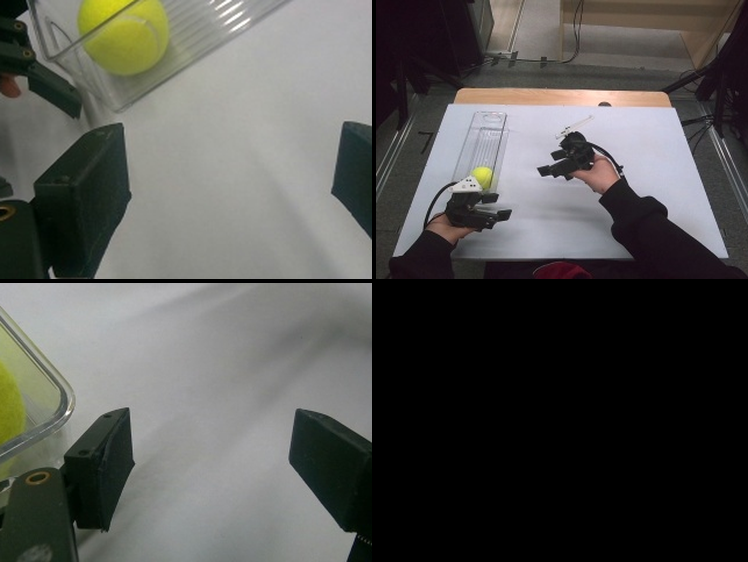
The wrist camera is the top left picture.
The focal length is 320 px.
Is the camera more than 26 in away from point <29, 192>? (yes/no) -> No.
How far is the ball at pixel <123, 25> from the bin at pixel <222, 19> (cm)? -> Best guess: 8.9 cm.
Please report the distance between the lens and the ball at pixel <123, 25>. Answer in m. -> Depth: 0.217 m.
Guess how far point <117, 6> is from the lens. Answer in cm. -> 22.0 cm.
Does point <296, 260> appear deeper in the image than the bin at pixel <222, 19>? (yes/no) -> No.
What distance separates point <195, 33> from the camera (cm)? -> It's 26.9 cm away.
